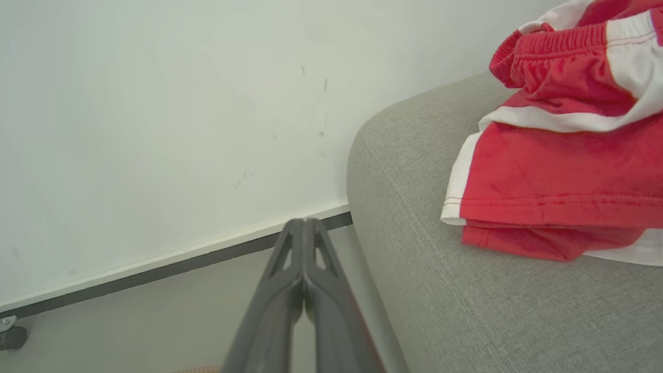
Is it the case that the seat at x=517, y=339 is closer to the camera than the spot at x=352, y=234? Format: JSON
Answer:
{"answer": true}
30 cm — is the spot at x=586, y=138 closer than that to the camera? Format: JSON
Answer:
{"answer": true}
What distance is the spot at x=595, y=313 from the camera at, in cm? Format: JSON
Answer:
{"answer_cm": 18.1}
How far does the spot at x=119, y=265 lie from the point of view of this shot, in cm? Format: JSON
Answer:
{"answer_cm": 72.7}
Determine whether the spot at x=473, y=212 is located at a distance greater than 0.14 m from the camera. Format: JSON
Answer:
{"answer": true}
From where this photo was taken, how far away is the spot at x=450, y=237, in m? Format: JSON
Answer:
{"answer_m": 0.269}
